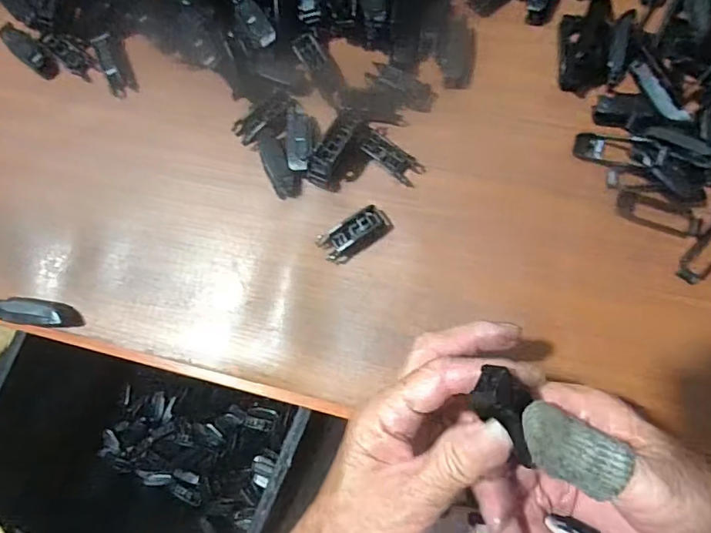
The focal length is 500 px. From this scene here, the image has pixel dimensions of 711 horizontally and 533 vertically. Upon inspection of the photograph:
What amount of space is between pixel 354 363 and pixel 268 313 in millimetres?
71

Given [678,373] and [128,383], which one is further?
[128,383]

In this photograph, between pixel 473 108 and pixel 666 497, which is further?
pixel 473 108

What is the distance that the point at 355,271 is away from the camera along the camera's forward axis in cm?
35.3

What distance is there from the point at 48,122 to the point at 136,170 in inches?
3.46

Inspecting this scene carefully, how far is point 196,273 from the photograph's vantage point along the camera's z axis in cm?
36.4

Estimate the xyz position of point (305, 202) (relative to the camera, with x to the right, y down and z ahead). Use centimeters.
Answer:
(-3.7, -4.7, 36.4)

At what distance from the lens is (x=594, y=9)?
1.156 feet

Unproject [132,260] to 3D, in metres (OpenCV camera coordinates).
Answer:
(-0.166, -0.004, 0.370)

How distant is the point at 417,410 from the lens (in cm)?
22.4

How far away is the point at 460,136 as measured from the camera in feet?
1.18

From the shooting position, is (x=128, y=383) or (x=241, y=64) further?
(x=128, y=383)

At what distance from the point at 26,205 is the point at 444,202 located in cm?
32.1

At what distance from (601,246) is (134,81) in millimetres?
374

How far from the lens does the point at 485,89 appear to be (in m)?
0.36

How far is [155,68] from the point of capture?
39.7 centimetres

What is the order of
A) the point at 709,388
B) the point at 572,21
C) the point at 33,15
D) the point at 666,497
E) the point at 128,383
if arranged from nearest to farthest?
the point at 666,497 → the point at 709,388 → the point at 572,21 → the point at 33,15 → the point at 128,383

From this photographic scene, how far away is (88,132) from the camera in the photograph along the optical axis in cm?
39.5

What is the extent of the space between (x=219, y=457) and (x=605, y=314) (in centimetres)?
75.6

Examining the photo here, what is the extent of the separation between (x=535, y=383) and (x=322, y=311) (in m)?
0.17

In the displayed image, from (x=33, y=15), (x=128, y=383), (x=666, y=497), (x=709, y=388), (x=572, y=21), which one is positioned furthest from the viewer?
(x=128, y=383)

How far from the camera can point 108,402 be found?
0.91 meters

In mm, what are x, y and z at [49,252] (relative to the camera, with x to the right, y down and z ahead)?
(-233, -11, 379)
